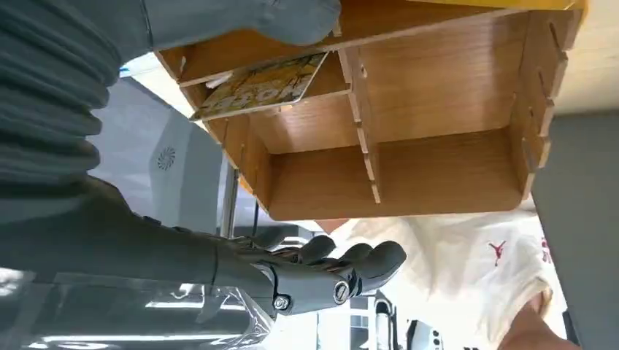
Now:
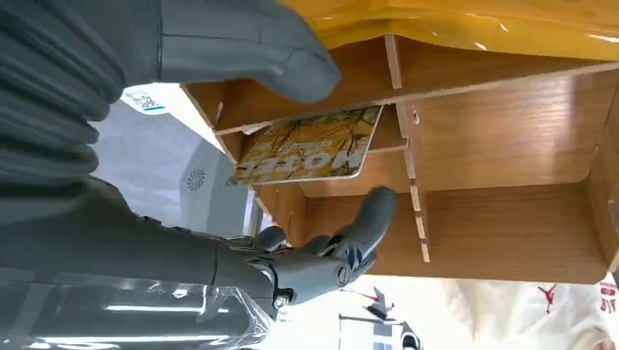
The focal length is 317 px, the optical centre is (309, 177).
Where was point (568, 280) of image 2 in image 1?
[492, 209]
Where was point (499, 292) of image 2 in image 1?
[455, 247]
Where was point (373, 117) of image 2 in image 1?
[317, 61]
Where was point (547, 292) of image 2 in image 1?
[497, 247]
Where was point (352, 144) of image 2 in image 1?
[297, 81]
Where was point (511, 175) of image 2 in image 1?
[449, 124]
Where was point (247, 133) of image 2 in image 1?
[210, 86]
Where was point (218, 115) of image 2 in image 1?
[181, 68]
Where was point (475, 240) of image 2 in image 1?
[419, 182]
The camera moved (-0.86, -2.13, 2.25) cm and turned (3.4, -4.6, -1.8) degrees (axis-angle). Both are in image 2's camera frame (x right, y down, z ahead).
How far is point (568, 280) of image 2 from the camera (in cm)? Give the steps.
In image 1: (492, 209)
Lens distortion: small
With the camera's turn undone = (492, 209) rotated by (-3.4, 4.6, 1.8) degrees = (528, 237)
Shift in y = 237 - 280 = -43 px
Pixels from centre = 237 - 177 = 60 px
Depth = (focal length * move down - pixels from centre * move ahead) / shift = (317 * (-2.13) - 60 * 2.25) / (-43) = (-675.21 - 135) / (-43) = -810.21 / (-43) = 18.8 cm
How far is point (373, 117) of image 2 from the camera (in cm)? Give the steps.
In image 1: (317, 61)
Lens distortion: small
With the camera's turn undone = (317, 61) rotated by (-3.4, 4.6, 1.8) degrees = (345, 82)
Shift in y = 82 - 117 = -35 px
Pixels from centre = 82 - 177 = -95 px
Depth = (focal length * move down - pixels from centre * move ahead) / shift = (317 * (-2.13) - (-95) * 2.25) / (-35) = (-675.21 - (-213.75)) / (-35) = -461.46 / (-35) = 13.2 cm
